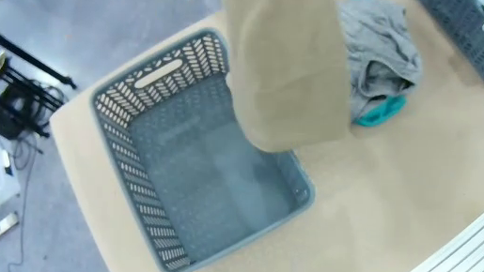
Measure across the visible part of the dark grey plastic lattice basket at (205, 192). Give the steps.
Real span ≈ 32.1 cm
Edges: (144, 62), (245, 243)
Apparent span = √((245 - 144)² + (243 - 62)²) = 207 px
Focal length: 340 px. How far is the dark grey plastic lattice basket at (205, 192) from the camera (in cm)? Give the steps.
Distance from the camera = focal length · real span / apparent span = 340 · 32.1 / 207 = 52.7 cm
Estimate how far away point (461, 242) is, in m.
0.646
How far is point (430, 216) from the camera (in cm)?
52.8
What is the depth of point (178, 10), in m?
1.639
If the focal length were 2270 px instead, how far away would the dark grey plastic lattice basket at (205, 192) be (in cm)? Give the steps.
Distance from the camera = focal length · real span / apparent span = 2270 · 32.1 / 207 = 352.0 cm
